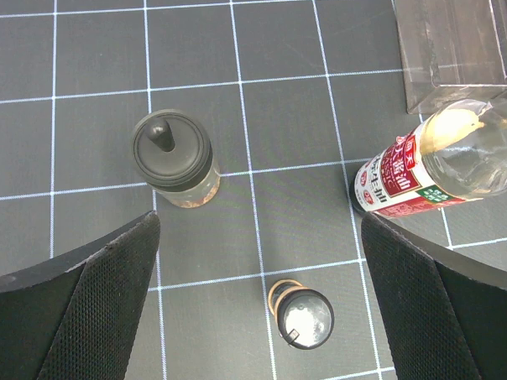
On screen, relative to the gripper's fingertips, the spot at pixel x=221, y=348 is lower.
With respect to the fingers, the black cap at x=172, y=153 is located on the left.
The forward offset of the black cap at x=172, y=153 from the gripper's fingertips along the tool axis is 0.091 metres.
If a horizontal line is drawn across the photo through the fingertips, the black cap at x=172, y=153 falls above it.
